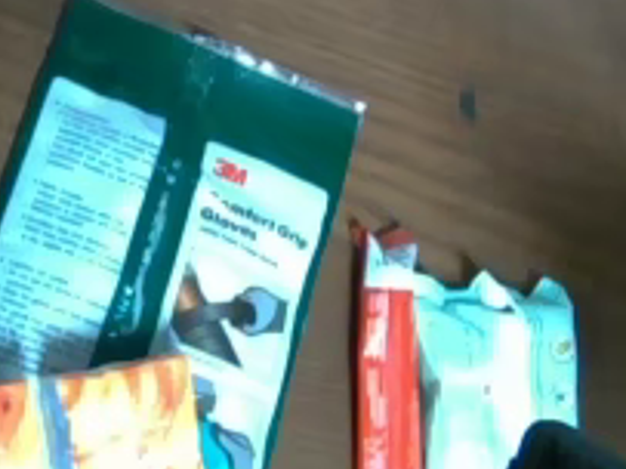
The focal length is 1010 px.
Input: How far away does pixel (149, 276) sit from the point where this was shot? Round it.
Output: ~40 centimetres
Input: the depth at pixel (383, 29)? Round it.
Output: ~49 centimetres
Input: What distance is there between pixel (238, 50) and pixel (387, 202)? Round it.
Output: ~9 centimetres
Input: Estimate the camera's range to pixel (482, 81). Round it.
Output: ~51 centimetres
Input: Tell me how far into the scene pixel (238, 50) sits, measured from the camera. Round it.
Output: ~45 centimetres
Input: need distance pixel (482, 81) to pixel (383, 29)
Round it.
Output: ~6 centimetres
